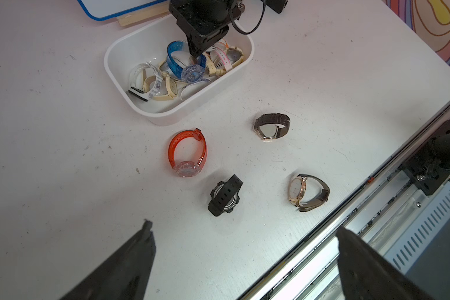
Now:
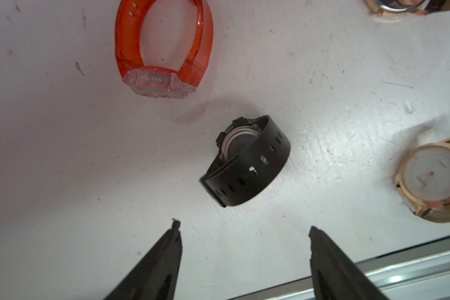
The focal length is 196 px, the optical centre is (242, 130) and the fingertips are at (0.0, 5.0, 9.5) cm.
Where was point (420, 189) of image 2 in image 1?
[293, 195]
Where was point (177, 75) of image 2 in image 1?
[197, 163]
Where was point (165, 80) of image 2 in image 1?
[192, 165]
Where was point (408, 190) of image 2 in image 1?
[291, 198]
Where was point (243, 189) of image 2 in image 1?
[223, 201]
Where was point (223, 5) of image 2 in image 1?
[209, 140]
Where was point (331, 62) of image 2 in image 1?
[252, 156]
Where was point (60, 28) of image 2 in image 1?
[131, 154]
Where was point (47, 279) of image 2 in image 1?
out of view
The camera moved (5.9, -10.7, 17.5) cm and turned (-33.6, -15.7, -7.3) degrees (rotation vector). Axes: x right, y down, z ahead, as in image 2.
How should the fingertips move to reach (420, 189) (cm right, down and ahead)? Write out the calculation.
Same point in image 1: (293, 195)
Lens distortion: small
With the camera's turn undone = (293, 195) rotated by (33.6, 15.7, 7.3) degrees = (353, 87)
Disparity in y = 87 - 189 = -102 px
Pixels from centre = 87 - 130 = -43 px
Depth = (focal length * move down - pixels from centre * move ahead) / disparity = (196 * (-10.7) - (-43) * 17.5) / (-102) = (-2097.2 - (-752.5)) / (-102) = -1344.7 / (-102) = 13.2 cm
Right of the camera ~ 12.0 cm
Down from the camera ~ 3.8 cm
From the fingertips = (right, down, depth) - fingertips = (12.0, 3.8, 13.2) - (0.0, 5.0, 9.5) = (12.0, -1.2, 3.7) cm
Between the fingers? no
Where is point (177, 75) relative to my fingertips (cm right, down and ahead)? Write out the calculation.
Same point in image 1: (197, 163)
Lens distortion: small
With the camera's turn undone = (197, 163) rotated by (33.6, 15.7, 7.3) degrees = (255, 40)
Disparity in x = 255 - 177 = 78 px
Pixels from centre = 255 - 242 = 13 px
Depth = (focal length * move right - pixels from centre * move ahead) / disparity = (196 * 5.9 - 13 * 17.5) / 78 = (1156.4 - 227.5) / 78 = 928.9 / 78 = 11.9 cm
Right of the camera ~ -4.0 cm
Down from the camera ~ -3.1 cm
From the fingertips = (right, down, depth) - fingertips = (-4.0, -3.1, 11.9) - (0.0, 5.0, 9.5) = (-4.0, -8.1, 2.4) cm
Between the fingers? no
